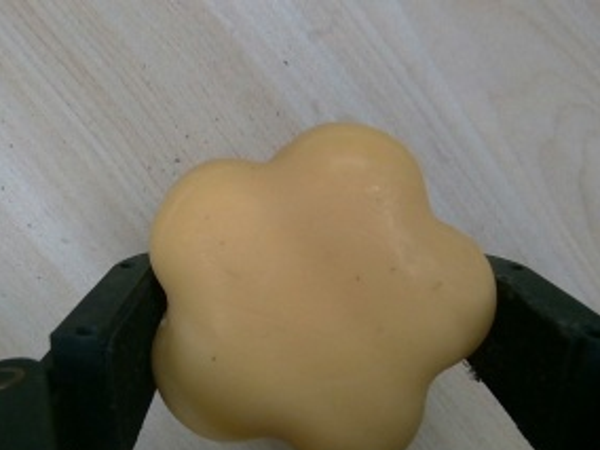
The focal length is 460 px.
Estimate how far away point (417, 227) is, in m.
0.075
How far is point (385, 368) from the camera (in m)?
0.073
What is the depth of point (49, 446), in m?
0.052
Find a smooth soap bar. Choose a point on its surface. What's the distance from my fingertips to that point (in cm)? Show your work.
Where the fingertips would meet: pixel (310, 280), depth: about 11.2 cm
Smooth soap bar: pixel (328, 288), depth: about 7.4 cm
Forward = object depth - fingertip depth = 7.4 - 11.2 = -3.8 cm
Right of the fingertips: about 0.0 cm
Down from the fingertips: about -0.1 cm
Distance = sqrt(forward^2 + right^2 + down^2) = sqrt((-3.8)^2 + 0.0^2 + (-0.1)^2) = 3.8 cm
